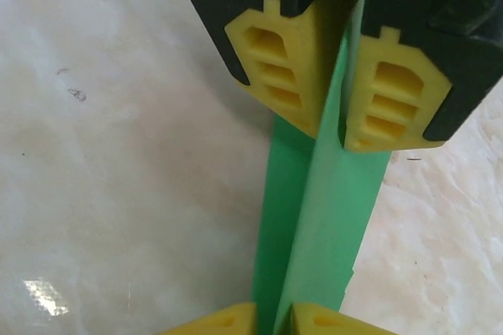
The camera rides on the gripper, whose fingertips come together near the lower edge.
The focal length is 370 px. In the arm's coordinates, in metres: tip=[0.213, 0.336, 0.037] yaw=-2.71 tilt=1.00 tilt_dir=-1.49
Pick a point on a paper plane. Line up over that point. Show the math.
Paper plane: pixel (324, 214)
Going straight down, the gripper lands at: (276, 319)
Offset right in the image ≈ 0.018 m
Offset up in the image ≈ 0.031 m
Image right, in the arm's axes = (cos(yaw), sin(yaw)) = (cos(-2.71), sin(-2.71)) = (-0.908, -0.418)
Image up, in the arm's axes = (-sin(yaw), cos(yaw)) = (0.418, -0.908)
Move = offset right · image right + offset up · image up = 0.018 · (-0.908, -0.418) + 0.031 · (0.418, -0.908) = (-0.003, -0.036) m
New position = tip + move = (0.213, 0.336) + (-0.003, -0.036) = (0.210, 0.300) m
Length of the move = √((-0.003)² + (-0.036)²) = 0.036 m
Lined up already (within 0.02 m)? 0.036 ≥ 0.02, so no
